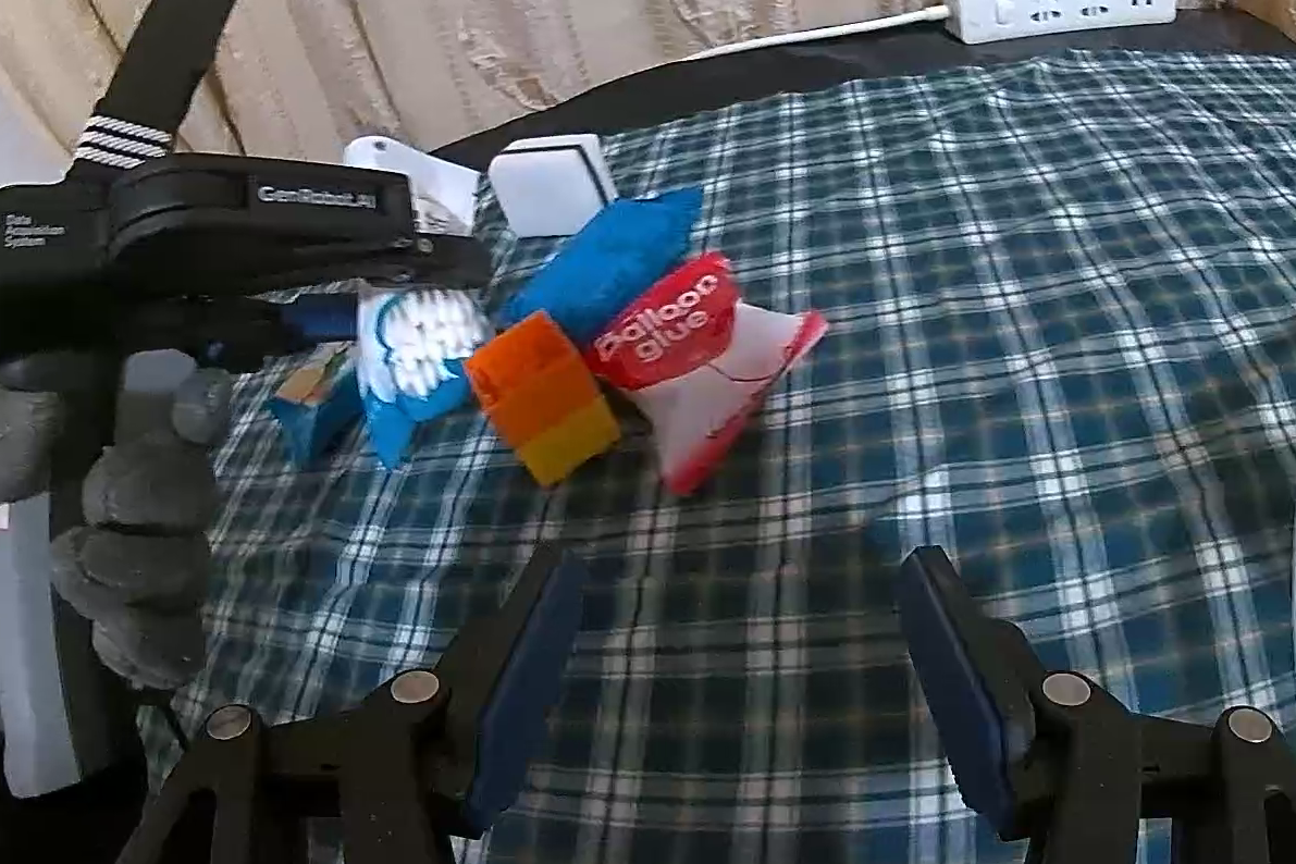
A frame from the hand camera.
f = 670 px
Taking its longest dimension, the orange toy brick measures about 2 inches.
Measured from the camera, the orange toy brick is 8 inches away.
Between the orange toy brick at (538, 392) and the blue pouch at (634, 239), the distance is 4 inches.
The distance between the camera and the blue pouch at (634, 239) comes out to 10 inches.
